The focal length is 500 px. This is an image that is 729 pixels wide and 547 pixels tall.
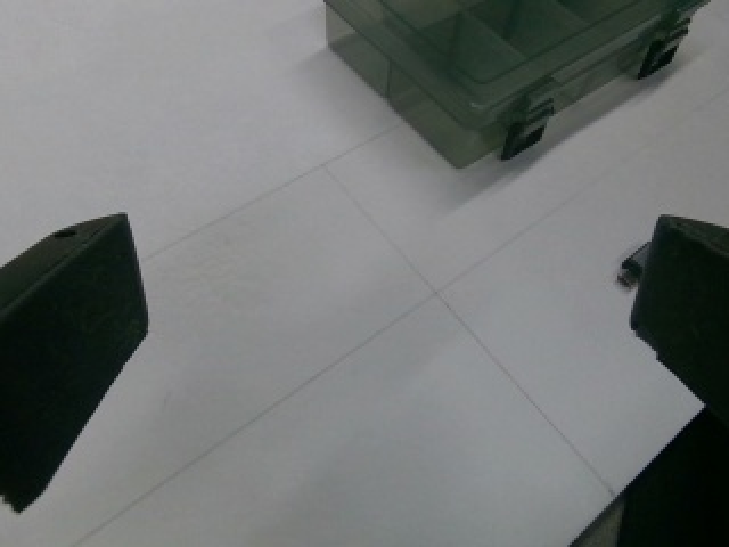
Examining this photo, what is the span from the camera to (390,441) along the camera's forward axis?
0.646 feet

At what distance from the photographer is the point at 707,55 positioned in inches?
12.82

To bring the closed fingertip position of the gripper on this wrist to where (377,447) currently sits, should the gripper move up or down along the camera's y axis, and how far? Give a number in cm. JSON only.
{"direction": "down", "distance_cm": 7.3}

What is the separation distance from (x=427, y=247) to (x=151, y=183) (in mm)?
143

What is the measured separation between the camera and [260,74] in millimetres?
294

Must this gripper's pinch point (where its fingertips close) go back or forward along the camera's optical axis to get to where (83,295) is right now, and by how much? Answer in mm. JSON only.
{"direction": "back", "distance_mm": 36}

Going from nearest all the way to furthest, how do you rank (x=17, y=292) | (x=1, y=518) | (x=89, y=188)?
(x=17, y=292) → (x=1, y=518) → (x=89, y=188)

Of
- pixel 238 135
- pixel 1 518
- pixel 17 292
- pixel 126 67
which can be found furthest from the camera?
pixel 126 67

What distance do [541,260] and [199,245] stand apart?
16.5 cm

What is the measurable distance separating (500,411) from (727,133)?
0.748ft

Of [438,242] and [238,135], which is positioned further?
[238,135]

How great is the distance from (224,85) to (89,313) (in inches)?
9.72

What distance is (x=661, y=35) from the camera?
283 mm

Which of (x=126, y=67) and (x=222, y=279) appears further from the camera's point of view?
(x=126, y=67)

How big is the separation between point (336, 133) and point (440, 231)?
0.083m

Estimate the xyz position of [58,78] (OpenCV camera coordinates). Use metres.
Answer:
(-0.177, -0.113, 0.281)

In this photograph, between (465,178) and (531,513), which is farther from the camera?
(465,178)

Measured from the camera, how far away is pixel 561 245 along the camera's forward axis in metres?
0.248

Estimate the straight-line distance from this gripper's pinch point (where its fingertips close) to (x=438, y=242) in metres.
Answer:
0.140

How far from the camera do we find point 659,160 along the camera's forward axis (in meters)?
0.279

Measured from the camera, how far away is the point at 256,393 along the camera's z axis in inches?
7.96

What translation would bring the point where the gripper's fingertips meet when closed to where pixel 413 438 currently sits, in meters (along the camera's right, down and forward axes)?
(0.017, 0.071, 0.090)

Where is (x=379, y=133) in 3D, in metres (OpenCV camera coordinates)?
(0.008, -0.078, 0.277)

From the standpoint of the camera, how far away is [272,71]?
29.5 centimetres

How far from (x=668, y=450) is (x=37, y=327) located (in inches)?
9.06

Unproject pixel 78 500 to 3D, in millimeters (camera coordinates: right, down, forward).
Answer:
(-105, 83, 178)

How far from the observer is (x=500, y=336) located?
22.2cm
